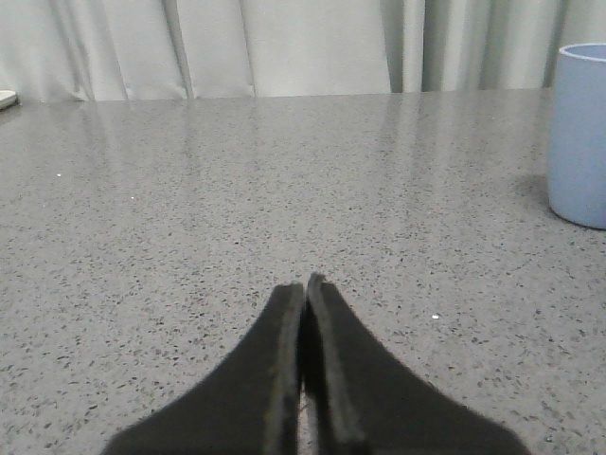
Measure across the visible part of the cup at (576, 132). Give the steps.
Physical span ≈ 11.4 cm
Endpoints: (576, 45), (576, 223)
Span in pixels = 223 - 45 = 178 px
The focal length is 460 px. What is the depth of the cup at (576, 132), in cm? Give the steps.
Depth = focal length · physical span / span in pixels = 460 · 11.4 / 178 = 29.5 cm
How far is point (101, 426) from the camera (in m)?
0.178
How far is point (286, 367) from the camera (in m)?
0.078
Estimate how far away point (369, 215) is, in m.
0.326
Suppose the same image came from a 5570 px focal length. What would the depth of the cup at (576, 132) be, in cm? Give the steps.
Depth = focal length · physical span / span in pixels = 5570 · 11.4 / 178 = 356.7 cm
